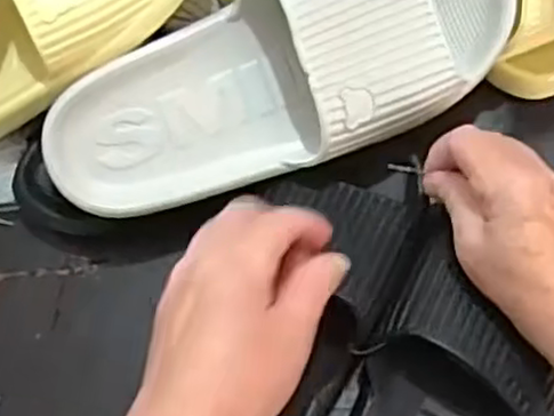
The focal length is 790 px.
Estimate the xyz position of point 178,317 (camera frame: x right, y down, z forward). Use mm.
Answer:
(-40, 44, 333)

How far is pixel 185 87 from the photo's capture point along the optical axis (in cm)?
45.5

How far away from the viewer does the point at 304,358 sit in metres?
0.339

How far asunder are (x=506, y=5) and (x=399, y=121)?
9.2 cm

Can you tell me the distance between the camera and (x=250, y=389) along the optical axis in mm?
319

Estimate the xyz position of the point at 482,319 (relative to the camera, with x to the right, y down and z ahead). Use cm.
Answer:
(10.9, 5.8, 42.5)

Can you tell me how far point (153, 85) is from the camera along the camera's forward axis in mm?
452

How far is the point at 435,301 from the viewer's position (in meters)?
0.432

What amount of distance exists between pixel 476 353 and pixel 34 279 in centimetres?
27.4

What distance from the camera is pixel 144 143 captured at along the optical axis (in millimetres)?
457

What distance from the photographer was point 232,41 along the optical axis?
45.5 centimetres

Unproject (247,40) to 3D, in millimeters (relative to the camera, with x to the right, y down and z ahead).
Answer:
(-17, -98, 457)

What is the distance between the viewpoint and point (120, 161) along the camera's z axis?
0.457 m

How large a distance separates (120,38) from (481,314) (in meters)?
0.249

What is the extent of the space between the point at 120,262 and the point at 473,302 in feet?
0.712

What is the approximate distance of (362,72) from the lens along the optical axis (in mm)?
426

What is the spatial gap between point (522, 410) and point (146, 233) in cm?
24.1
